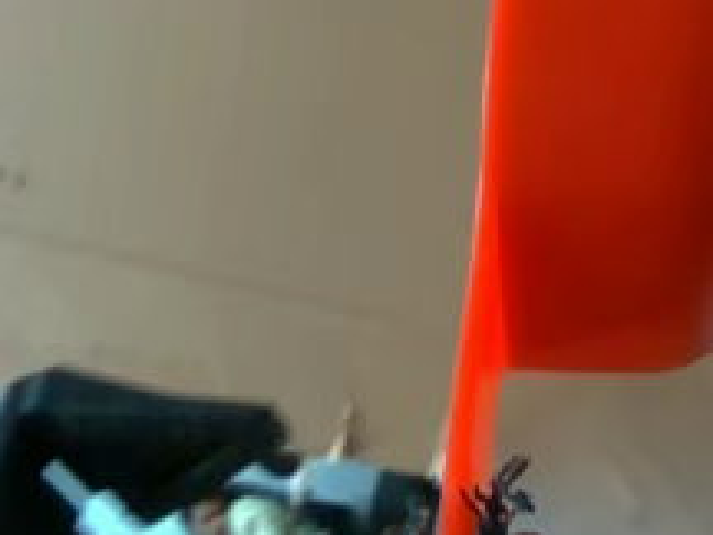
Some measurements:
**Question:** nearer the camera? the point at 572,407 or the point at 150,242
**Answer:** point at 572,407

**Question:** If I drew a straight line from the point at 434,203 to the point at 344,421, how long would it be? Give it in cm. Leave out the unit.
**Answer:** 25.0

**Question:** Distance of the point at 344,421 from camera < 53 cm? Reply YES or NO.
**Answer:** NO

